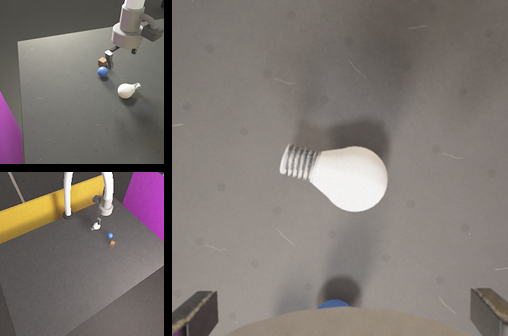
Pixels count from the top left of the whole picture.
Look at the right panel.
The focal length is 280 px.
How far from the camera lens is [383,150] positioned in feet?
0.783

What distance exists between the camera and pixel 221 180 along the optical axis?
0.243 m

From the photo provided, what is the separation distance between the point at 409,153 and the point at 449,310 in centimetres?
14.7

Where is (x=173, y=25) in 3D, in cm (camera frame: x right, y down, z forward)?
(-14.0, -12.0, 23.4)

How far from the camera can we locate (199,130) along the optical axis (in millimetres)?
240

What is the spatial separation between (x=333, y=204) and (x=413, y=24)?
0.551 ft

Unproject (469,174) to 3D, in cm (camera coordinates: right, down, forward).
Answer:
(11.3, 0.6, 23.9)

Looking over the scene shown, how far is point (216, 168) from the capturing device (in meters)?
0.242

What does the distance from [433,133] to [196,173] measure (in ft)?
0.685

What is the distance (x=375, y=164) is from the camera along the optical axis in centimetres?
19.8

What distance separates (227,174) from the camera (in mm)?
242

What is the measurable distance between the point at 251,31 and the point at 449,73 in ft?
0.562

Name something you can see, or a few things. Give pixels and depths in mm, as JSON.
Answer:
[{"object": "bulb", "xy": [340, 174], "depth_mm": 194}]

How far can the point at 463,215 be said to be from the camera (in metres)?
0.242

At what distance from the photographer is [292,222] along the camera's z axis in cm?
24.5
